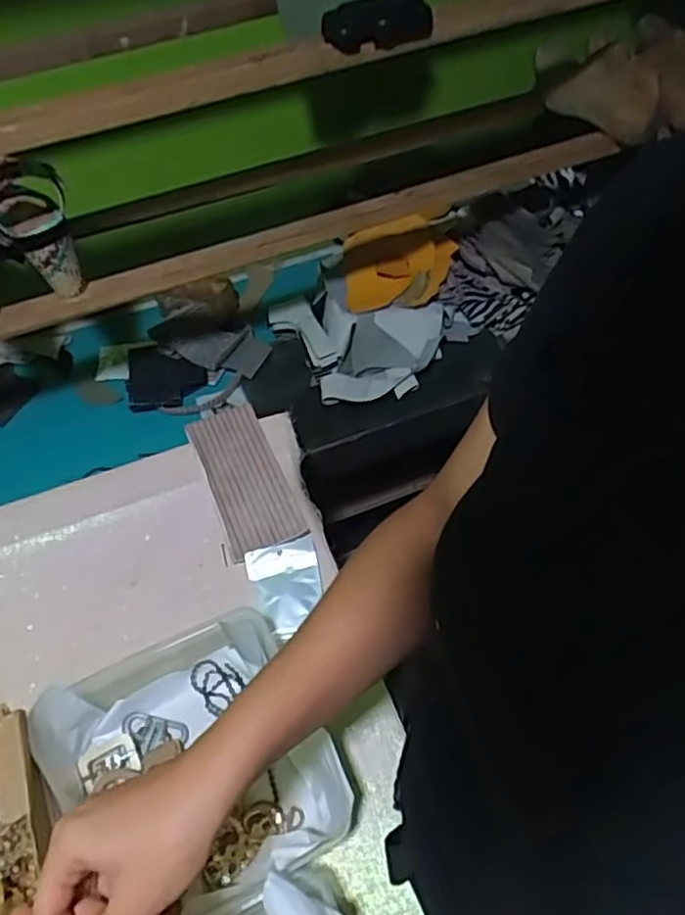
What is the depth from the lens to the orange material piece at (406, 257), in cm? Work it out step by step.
Edge pixels: (341, 263), (451, 263)
True size parallel to the image plane ~ 16.7 cm
Size in the image = 451 - 341 = 110 px
Focal length ~ 660 px
Distance = focal length * true size / size in the image = 660 * 16.7 / 110 = 100.2 cm
